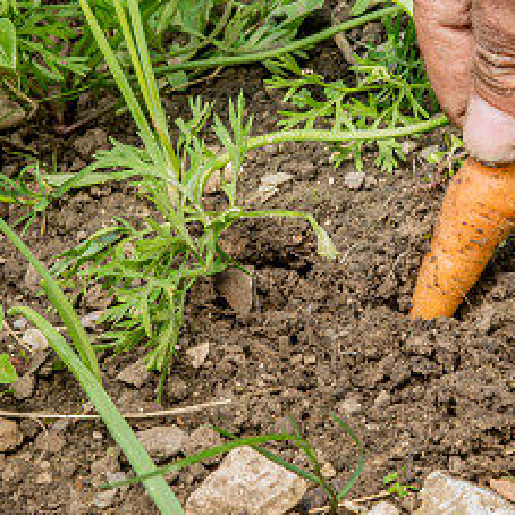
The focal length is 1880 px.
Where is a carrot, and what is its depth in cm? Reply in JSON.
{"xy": [468, 232], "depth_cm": 62.6}
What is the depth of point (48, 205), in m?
0.67
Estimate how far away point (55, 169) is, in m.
0.68
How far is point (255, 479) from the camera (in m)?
0.58
